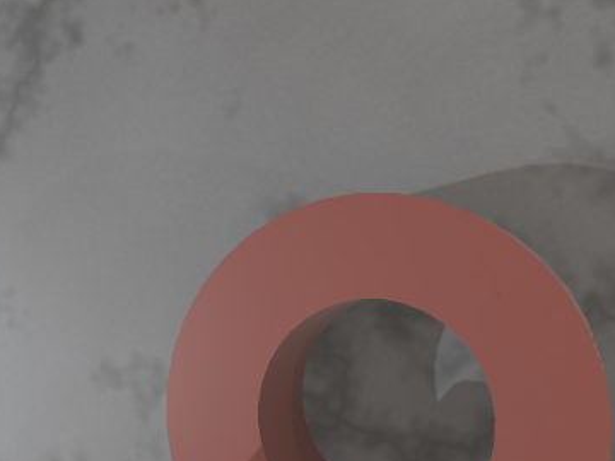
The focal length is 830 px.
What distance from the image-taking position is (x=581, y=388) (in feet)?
0.328

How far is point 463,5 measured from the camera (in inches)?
4.93

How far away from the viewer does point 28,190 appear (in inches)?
5.82

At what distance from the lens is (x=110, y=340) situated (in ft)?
0.466

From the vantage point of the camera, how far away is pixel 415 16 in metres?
0.127

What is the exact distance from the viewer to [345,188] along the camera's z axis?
13.0 cm
